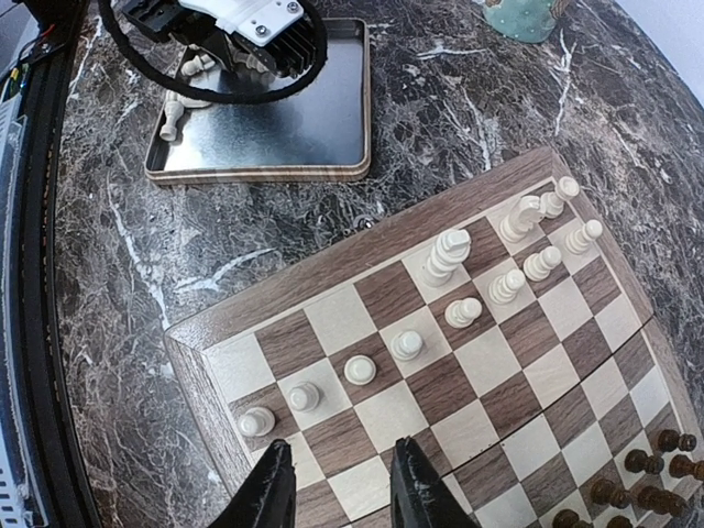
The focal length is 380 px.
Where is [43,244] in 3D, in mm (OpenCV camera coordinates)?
(-252, -17, 250)

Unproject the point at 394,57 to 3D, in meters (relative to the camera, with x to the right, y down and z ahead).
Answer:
(0.046, -0.180, 0.293)

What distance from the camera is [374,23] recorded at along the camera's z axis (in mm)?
308

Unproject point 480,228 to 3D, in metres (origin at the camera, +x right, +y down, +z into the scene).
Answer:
(0.083, -0.022, 0.217)

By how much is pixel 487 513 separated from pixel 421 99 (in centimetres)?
29.1

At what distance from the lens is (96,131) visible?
283 millimetres

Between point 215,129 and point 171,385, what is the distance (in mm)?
192

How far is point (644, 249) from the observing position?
235 mm

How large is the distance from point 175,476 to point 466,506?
17.7 cm

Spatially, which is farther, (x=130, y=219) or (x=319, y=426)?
(x=130, y=219)

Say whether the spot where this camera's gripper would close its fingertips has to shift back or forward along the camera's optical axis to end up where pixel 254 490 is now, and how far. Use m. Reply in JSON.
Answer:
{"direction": "back", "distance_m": 0.026}

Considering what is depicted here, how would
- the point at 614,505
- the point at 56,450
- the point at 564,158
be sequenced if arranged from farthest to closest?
the point at 564,158 → the point at 56,450 → the point at 614,505

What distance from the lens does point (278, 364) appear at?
0.196 metres

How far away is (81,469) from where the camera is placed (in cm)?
19.8

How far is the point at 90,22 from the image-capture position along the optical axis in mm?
344

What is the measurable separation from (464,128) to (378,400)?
208 mm

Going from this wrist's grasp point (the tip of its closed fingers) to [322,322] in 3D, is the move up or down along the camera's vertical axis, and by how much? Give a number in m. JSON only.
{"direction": "up", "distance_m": 0.021}

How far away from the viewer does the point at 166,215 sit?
0.253 metres

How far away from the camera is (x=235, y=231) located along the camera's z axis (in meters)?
0.247

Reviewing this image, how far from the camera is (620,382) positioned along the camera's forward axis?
184mm

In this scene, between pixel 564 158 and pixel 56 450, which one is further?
pixel 564 158

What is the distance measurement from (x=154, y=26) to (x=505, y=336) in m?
0.288

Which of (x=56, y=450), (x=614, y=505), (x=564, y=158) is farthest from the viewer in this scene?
(x=564, y=158)

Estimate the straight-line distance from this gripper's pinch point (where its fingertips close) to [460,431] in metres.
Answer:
0.115

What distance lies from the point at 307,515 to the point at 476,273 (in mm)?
165

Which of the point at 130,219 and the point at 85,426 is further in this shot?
the point at 130,219

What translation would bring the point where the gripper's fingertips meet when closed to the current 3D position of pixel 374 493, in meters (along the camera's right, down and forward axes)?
(0.017, 0.068, 0.080)
